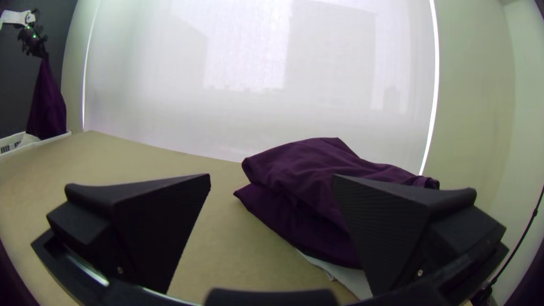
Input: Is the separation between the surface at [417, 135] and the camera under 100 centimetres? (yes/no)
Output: Yes
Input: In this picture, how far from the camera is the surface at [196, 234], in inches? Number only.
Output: 9.7
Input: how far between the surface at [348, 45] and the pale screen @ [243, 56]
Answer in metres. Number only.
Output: 0.373
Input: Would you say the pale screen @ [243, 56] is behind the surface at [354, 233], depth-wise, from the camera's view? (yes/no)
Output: Yes
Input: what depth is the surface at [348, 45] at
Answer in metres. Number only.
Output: 0.599
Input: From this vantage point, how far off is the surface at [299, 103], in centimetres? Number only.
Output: 65.2
